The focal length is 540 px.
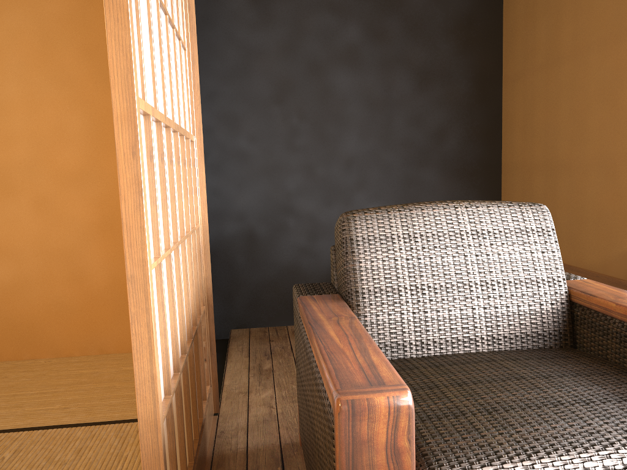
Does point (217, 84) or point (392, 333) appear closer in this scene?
point (392, 333)

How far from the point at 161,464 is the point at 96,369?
67.1 inches

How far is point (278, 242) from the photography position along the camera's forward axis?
3.08 meters

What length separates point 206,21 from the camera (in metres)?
2.89

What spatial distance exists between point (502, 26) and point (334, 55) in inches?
38.4

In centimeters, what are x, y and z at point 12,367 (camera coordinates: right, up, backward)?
(-144, -58, -260)

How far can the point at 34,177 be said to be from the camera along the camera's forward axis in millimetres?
2605

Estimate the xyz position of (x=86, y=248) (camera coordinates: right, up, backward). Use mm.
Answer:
(-1120, -14, -2673)

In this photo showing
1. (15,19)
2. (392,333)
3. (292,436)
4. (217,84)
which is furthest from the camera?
(217,84)

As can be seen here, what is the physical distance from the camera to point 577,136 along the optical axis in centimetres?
242

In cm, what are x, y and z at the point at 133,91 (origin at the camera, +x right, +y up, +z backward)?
(-30, 26, -90)

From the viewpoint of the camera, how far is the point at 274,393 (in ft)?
7.14

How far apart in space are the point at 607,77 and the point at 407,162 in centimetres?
114

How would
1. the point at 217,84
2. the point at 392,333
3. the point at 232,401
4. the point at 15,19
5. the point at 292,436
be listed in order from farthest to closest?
the point at 217,84 > the point at 15,19 > the point at 232,401 > the point at 292,436 > the point at 392,333

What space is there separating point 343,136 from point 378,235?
1.68 meters

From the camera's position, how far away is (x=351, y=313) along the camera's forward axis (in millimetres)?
1312

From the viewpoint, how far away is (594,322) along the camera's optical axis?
4.59 ft

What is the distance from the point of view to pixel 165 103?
1315mm

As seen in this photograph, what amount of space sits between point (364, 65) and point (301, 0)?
0.48 metres

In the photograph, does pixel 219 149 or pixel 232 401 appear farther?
pixel 219 149

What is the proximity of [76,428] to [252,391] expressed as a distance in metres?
0.65

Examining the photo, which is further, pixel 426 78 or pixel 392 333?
pixel 426 78

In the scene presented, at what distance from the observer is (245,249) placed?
3.06 meters
